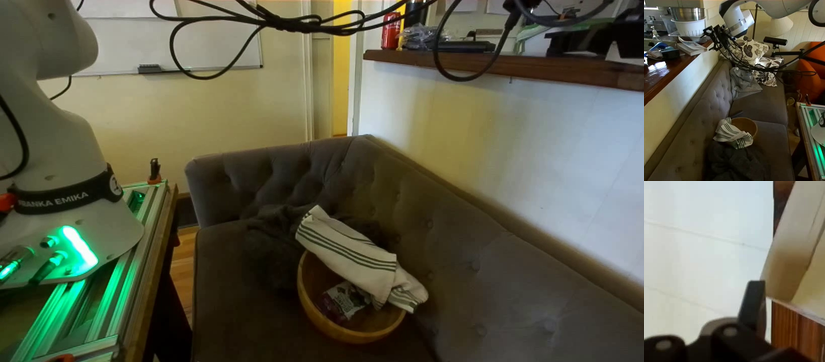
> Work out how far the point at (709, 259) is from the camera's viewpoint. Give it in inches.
About 15.8 inches.
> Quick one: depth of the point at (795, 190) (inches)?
It's roughly 8.4 inches from the lens.
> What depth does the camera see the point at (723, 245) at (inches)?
About 15.1 inches from the camera.
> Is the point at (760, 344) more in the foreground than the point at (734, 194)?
yes
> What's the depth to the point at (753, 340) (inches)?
Estimated at 4.5 inches.
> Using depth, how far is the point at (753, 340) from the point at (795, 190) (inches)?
It's about 4.9 inches.
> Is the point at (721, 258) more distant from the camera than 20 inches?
no
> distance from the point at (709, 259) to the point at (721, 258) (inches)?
Just about 0.6 inches.
